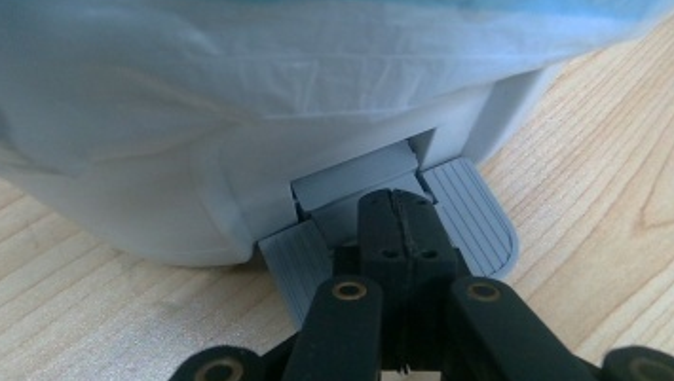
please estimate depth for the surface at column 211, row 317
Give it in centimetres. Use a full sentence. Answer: The depth of the surface at column 211, row 317 is 11.5 centimetres.
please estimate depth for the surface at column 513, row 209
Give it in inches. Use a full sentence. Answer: The estimated depth of the surface at column 513, row 209 from the camera is 5.2 inches.
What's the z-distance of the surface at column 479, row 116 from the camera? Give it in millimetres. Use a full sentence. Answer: The range from the camera to the surface at column 479, row 116 is 112 millimetres.
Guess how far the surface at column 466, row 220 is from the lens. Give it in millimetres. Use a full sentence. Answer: From where the picture was taken, the surface at column 466, row 220 is about 104 millimetres away.
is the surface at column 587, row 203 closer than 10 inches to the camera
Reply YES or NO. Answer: YES.
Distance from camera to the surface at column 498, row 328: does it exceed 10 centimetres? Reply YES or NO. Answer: NO.
